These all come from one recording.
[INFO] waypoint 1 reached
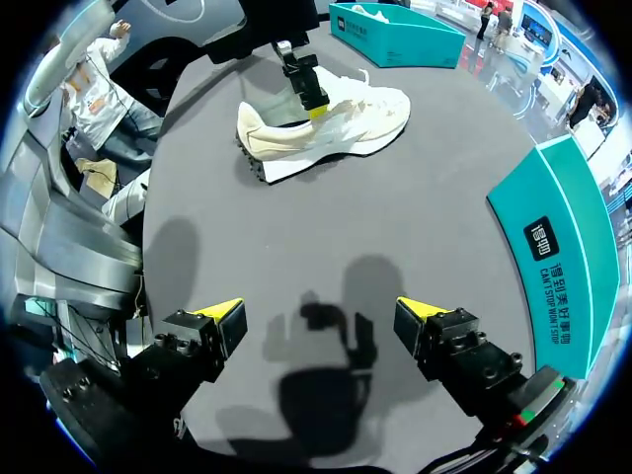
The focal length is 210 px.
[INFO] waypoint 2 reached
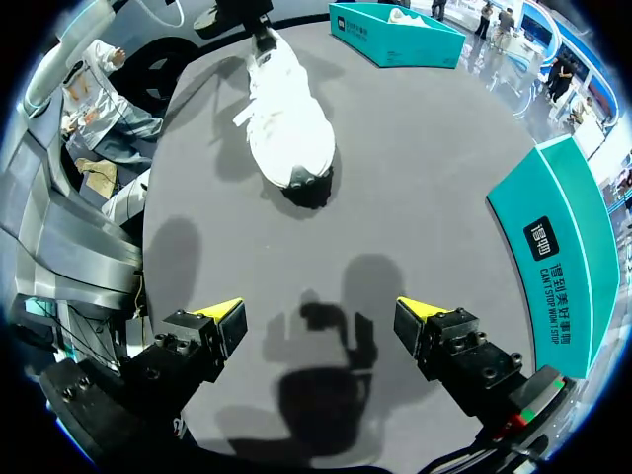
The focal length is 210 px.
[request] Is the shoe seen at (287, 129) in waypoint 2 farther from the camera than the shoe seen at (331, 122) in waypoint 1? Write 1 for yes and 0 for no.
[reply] 0
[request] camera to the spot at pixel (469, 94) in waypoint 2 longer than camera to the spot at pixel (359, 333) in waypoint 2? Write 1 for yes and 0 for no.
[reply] 1
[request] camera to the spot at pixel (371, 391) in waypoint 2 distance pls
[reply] ~19.6 cm
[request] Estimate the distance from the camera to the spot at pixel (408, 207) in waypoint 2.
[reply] ~27.6 cm
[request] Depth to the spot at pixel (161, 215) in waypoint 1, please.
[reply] ~31.1 cm
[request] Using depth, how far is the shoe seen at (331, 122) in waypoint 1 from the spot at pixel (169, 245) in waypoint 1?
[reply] ~32.1 cm
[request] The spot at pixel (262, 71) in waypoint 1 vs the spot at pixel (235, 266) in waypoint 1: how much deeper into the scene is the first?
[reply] ~17.9 cm
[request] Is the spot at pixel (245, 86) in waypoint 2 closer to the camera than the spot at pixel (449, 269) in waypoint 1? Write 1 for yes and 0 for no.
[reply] 0
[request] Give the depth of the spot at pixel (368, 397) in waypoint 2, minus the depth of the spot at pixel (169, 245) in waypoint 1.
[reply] -9.5 cm
